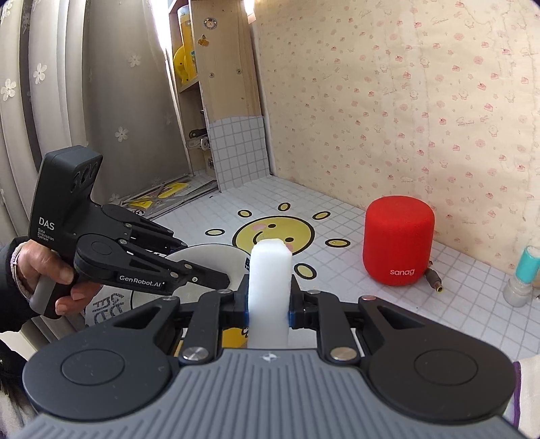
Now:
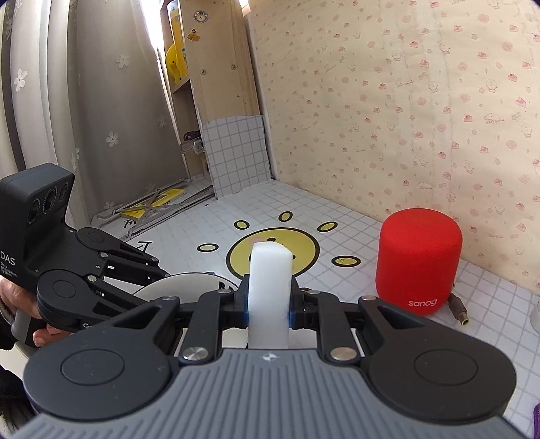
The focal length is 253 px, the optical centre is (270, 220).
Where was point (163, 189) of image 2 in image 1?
[168, 183]
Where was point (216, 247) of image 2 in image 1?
[222, 231]
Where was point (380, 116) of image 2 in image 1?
[368, 119]
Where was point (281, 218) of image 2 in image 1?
[280, 208]
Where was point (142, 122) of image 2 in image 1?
[150, 119]
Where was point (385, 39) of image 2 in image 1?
[374, 53]
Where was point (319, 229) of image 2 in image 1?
[314, 217]
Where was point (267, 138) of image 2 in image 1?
[267, 137]
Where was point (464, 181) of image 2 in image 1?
[439, 175]
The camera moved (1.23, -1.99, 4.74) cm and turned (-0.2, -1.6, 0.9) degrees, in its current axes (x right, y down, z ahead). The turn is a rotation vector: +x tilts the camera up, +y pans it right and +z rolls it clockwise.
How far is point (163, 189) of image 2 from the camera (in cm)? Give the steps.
Match in image 1: (168, 183)
Lens distortion: too large to triangulate
Depth: about 61.7 cm
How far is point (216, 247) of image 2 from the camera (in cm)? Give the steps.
Match in image 1: (222, 231)
Lens distortion: small
Without the rotation = (222, 231) rotated by (0.2, 1.6, -0.9) degrees = (229, 231)
Parallax in y = 231 - 247 = -16 px
Pixels from centre = 231 - 220 = 11 px
Depth = (focal length * move down - pixels from centre * move ahead) / parallax = (253 * (-1.99) - 11 * 4.74) / (-16) = (-503.47 - 52.14) / (-16) = -555.61 / (-16) = 34.7 cm
